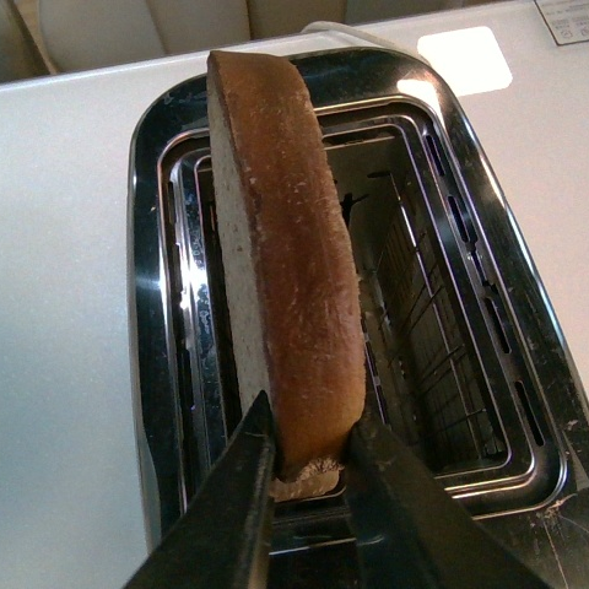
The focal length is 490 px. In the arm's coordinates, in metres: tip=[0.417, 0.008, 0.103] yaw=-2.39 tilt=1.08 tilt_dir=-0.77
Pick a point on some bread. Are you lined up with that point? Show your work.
Bread: at (291, 285)
Spot straight below the gripper: (307, 409)
Offset right in the image ≈ -0.003 m
Offset up in the image ≈ 0.012 m
Image right, in the arm's axes = (cos(yaw), sin(yaw)) = (cos(-2.39), sin(-2.39)) = (-0.731, -0.683)
Image up, in the arm's axes = (-sin(yaw), cos(yaw)) = (0.683, -0.731)
Move = offset right · image right + offset up · image up = -0.003 · (-0.731, -0.683) + 0.012 · (0.683, -0.731) = (0.010, -0.007) m
Goal = tip + move = (0.417, 0.008) + (0.010, -0.007) = (0.427, 0.001) m
Distance to move = √(0.010² + (-0.007)²) = 0.012 m
Lined up (within 0.02 m)? 0.012 < 0.02, so yes
